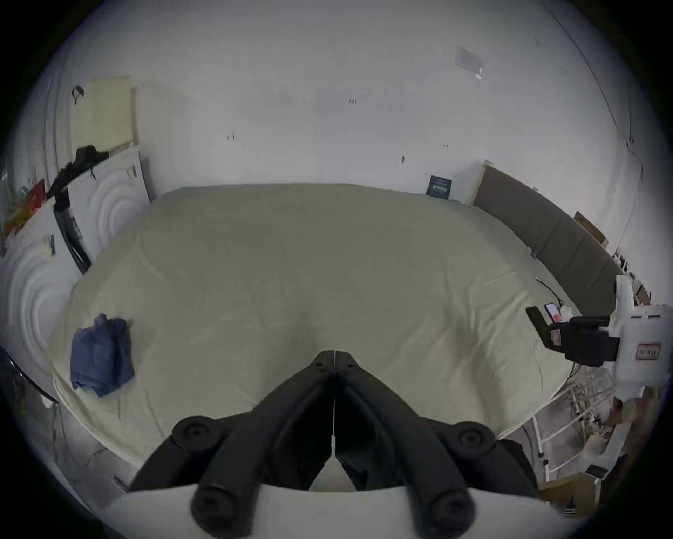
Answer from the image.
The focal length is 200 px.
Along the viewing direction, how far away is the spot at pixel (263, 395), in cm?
25 centimeters
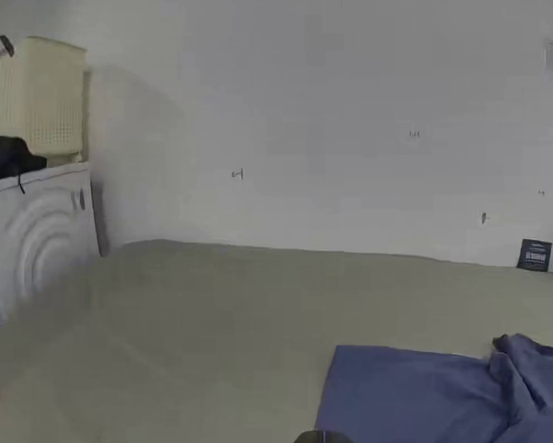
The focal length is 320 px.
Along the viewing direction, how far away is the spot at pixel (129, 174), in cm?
129 centimeters
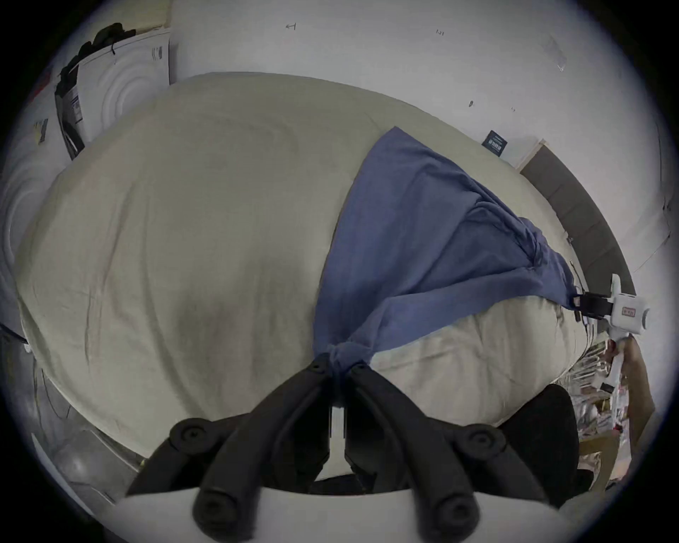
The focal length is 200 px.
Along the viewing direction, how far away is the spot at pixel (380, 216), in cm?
21 centimeters
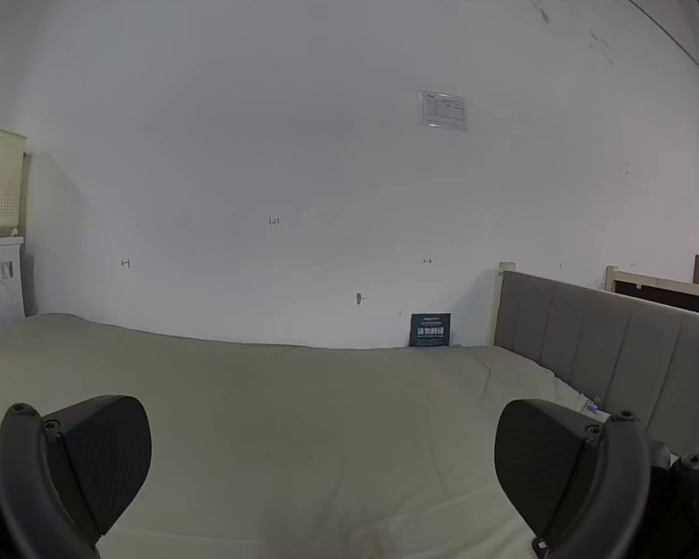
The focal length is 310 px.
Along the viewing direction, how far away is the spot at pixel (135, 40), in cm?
90 centimeters
